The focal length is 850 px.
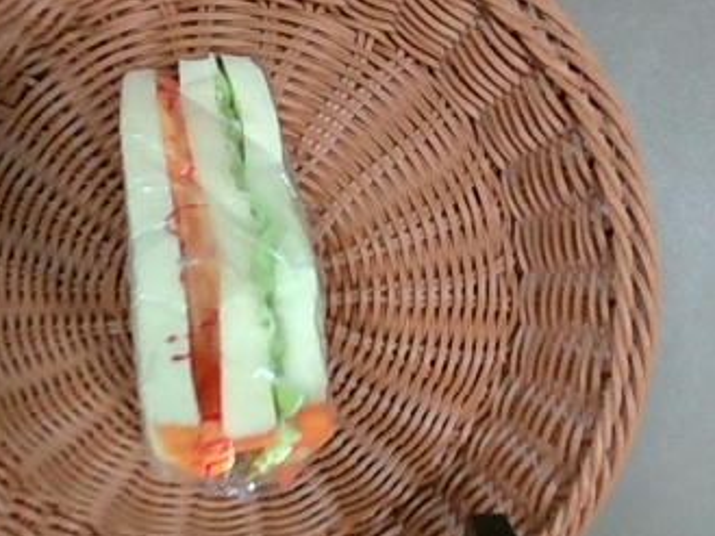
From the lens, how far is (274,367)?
20.9 cm

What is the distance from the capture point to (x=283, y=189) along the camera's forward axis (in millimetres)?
246

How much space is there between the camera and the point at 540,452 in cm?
29.9

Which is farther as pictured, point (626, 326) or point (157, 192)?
point (626, 326)

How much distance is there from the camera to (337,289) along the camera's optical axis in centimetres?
30.8

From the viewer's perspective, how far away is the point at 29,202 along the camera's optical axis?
301 mm

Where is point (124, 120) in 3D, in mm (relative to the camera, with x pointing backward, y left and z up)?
(-264, 74, 47)

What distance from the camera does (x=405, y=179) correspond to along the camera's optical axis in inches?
11.88

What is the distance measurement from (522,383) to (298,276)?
0.400 ft

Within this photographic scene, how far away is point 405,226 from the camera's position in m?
0.303

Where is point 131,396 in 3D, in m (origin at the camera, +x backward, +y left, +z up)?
(-0.309, 0.084, -0.047)

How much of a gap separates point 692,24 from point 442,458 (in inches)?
7.32

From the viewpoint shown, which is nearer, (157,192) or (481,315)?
(157,192)

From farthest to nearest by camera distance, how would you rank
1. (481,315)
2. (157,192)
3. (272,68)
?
(481,315), (272,68), (157,192)

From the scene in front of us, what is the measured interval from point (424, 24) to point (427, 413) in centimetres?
14.1

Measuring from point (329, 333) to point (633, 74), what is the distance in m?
0.147

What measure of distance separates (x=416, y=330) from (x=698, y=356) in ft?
0.379

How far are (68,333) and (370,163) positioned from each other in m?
0.128

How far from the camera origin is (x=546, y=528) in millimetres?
285

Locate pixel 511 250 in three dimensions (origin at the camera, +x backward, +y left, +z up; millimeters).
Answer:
(-312, -56, 7)

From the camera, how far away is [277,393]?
0.677 ft

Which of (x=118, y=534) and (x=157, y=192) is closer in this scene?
(x=157, y=192)

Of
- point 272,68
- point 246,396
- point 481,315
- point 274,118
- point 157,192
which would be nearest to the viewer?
point 246,396
